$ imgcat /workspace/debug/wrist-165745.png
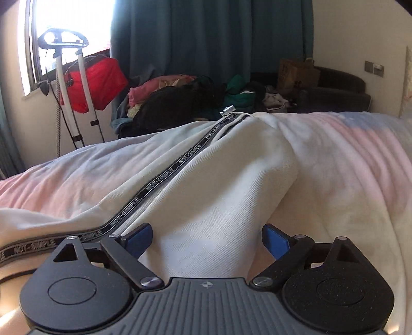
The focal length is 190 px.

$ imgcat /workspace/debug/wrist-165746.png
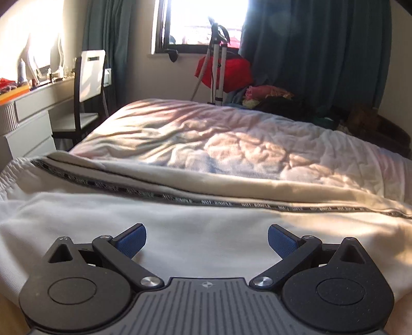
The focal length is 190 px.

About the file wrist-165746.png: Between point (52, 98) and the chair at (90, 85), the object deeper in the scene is the chair at (90, 85).
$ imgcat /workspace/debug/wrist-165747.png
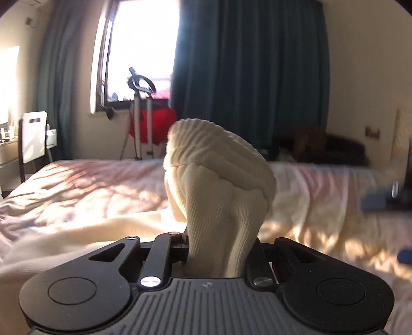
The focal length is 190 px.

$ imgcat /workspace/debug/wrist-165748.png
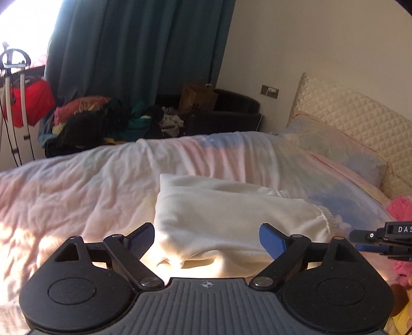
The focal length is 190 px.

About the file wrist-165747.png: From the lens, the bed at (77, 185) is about 0.487 metres away.
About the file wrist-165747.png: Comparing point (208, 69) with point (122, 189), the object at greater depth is point (208, 69).
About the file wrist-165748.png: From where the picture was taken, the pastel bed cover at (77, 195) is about 0.358 metres away.
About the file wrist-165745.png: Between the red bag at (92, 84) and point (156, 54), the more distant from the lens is point (156, 54).
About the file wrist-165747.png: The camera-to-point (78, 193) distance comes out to 0.456 metres.
